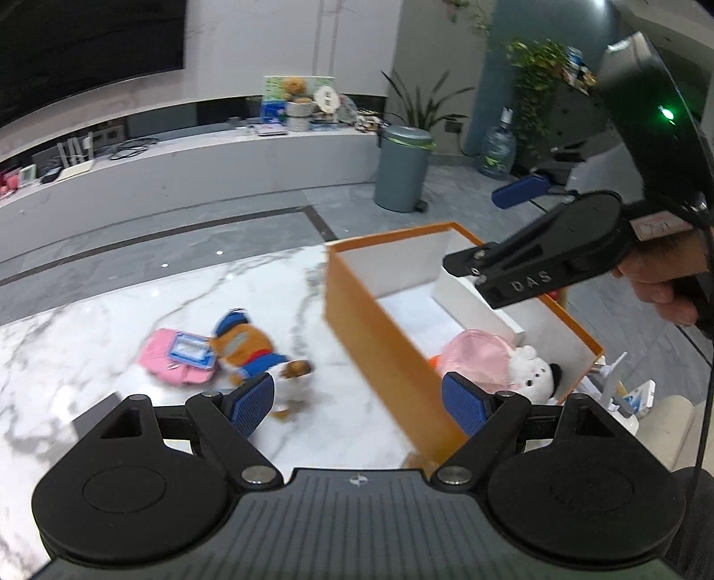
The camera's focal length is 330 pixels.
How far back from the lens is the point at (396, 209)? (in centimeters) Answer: 159.0cm
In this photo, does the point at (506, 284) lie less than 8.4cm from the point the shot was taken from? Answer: no
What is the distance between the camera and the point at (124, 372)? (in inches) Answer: 13.0in
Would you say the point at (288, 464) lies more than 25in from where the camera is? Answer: no
